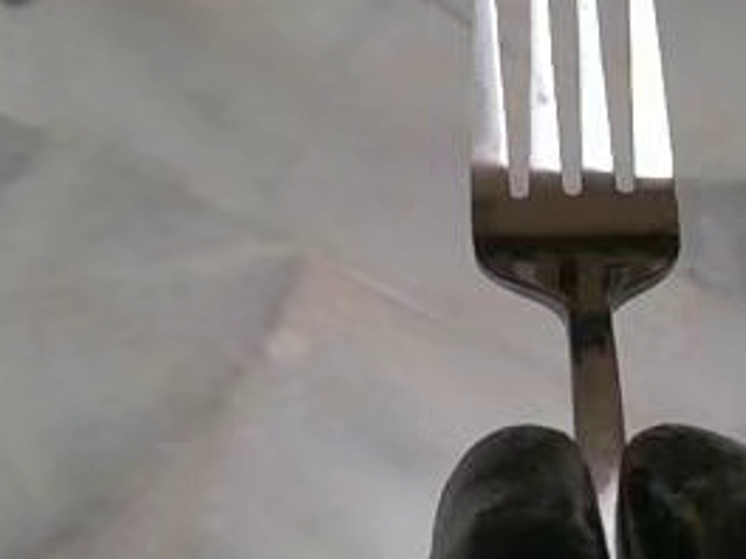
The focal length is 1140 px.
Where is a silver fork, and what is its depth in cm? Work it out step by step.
Pixel: (583, 249)
Edge pixels: (476, 241), (676, 241)
Apparent size = 676 - 476 = 200 px
Physical size ≈ 2.2 cm
Distance from the camera = focal length × physical size / apparent size = 1140 × 2.2 / 200 = 12.5 cm
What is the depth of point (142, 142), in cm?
72.3
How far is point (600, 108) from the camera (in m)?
0.13
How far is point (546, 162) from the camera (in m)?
0.13
